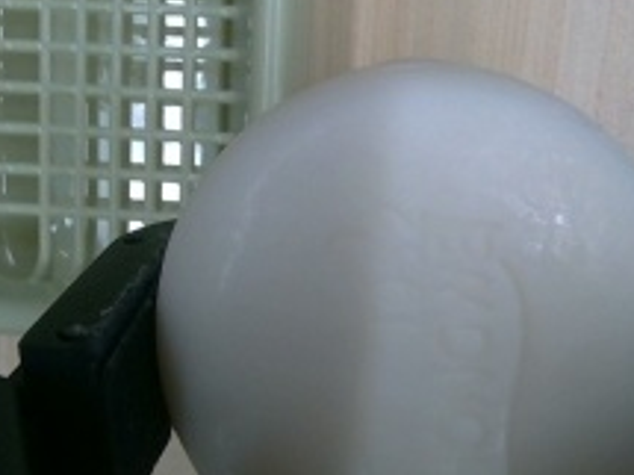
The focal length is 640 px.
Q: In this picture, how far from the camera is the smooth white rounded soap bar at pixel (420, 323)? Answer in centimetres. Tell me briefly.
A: Looks like 6.7 centimetres.
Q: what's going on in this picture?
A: a smooth whitish rounded object with raised lettering is seen up close next to a black gripper part, with a plastic basket and a light wooden surface behind it.
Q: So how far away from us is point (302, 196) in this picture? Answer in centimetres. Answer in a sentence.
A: The depth is 6.9 centimetres.
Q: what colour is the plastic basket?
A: pale green
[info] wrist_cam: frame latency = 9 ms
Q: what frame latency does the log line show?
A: the log shows a frame latency of 9 ms.
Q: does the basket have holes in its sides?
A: yes, it does
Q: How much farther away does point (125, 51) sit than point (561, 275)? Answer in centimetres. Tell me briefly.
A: Around 9.0 centimetres, I think.
